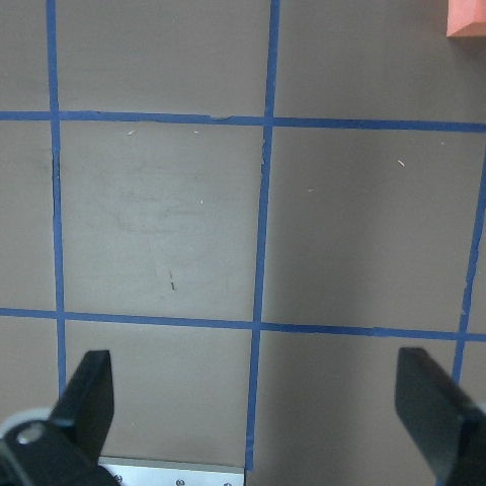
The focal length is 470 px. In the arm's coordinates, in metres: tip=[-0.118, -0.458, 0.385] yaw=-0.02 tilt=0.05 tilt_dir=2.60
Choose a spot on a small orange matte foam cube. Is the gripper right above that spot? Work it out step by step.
Small orange matte foam cube: pixel (471, 17)
Spot straight below the gripper: (251, 213)
Error right in the image ≈ 0.204 m
Error up in the image ≈ 0.187 m
Image right, in the arm's axes = (cos(yaw), sin(yaw)) = (cos(-0.02), sin(-0.02)) = (1.000, -0.020)
Image up, in the arm's axes = (-sin(yaw), cos(yaw)) = (0.020, 1.000)
Move = error right · image right + error up · image up = 0.204 · (1.000, -0.020) + 0.187 · (0.020, 1.000) = (0.208, 0.183) m
Target = tip + move = (-0.118, -0.458) + (0.208, 0.183) = (0.090, -0.275) m
Length of the move = √(0.208² + 0.183²) = 0.277 m
Lined up (within 0.02 m)? 0.277 ≥ 0.02, so no
